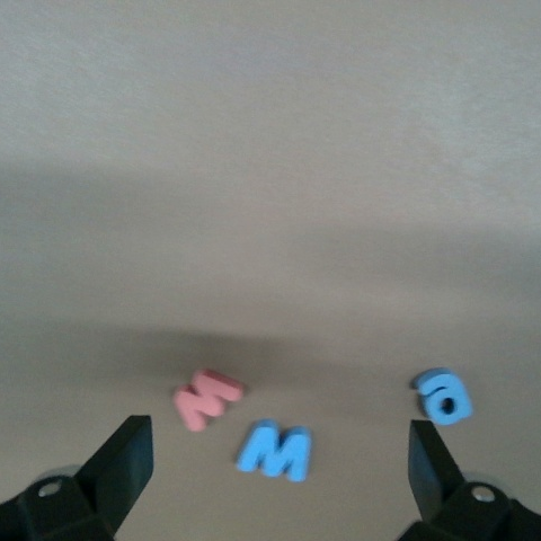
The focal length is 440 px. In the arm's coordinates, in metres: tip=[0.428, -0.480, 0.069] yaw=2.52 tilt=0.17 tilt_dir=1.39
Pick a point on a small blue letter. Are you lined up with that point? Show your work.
Small blue letter: at (278, 455)
Where the gripper would land: (279, 356)
Gap right in the image: about -0.002 m
Gap up in the image: about -0.058 m
Image right, in the arm's axes = (cos(yaw), sin(yaw)) = (cos(2.52), sin(2.52)) = (-0.813, 0.582)
Image up, in the arm's axes = (-sin(yaw), cos(yaw)) = (-0.582, -0.813)
Move = gap right * image right + gap up * image up = -0.002 * (-0.813, 0.582) + (-0.058) * (-0.582, -0.813) = (0.035, 0.046) m
Goal = tip + move = (0.428, -0.480) + (0.035, 0.046) = (0.463, -0.434) m
Distance to move = sqrt(0.035^2 + 0.046^2) = 0.058 m
Lined up (within 0.02 m)? 0.058 >= 0.02, so no
